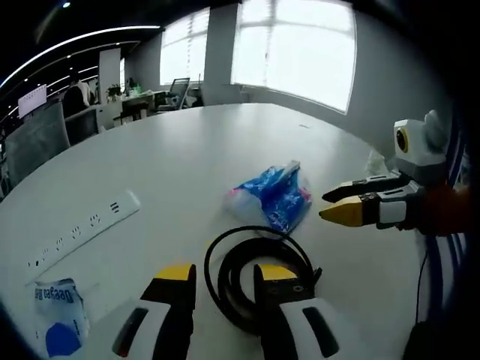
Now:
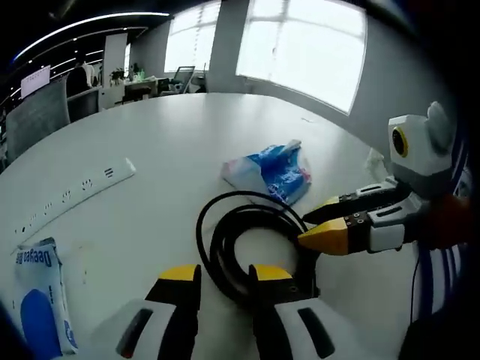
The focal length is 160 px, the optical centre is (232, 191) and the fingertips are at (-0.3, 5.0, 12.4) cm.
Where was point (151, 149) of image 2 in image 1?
[153, 178]
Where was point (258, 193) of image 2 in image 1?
[260, 226]
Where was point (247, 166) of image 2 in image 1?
[247, 198]
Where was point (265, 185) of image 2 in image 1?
[265, 217]
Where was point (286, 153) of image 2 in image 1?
[285, 177]
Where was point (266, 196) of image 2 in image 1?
[267, 229]
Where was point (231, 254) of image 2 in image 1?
[237, 286]
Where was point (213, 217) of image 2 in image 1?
[219, 252]
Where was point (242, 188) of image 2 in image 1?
[245, 222]
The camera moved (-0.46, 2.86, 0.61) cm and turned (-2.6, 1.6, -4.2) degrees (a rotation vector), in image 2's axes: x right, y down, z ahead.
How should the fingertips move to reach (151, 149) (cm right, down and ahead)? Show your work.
Same point in image 1: (153, 178)
Lens distortion: too large to triangulate
Depth ≈ 25.8 cm
Right of the camera ≈ -14.9 cm
Down from the camera ≈ -7.6 cm
Offset = (right, down, depth) - fingertips = (-14.9, -7.6, 25.8) - (-0.3, 5.0, 12.4) = (-14.6, -12.6, 13.4) cm
If I closed now, would that point be between the fingertips? no
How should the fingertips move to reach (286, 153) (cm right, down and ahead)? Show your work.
Same point in image 1: (285, 177)
Lens distortion: too large to triangulate
Depth ≈ 21.6 cm
Right of the camera ≈ 7.7 cm
Down from the camera ≈ -5.4 cm
Offset = (right, down, depth) - fingertips = (7.7, -5.4, 21.6) - (-0.3, 5.0, 12.4) = (8.0, -10.4, 9.2) cm
If I closed now, would that point be between the fingertips? no
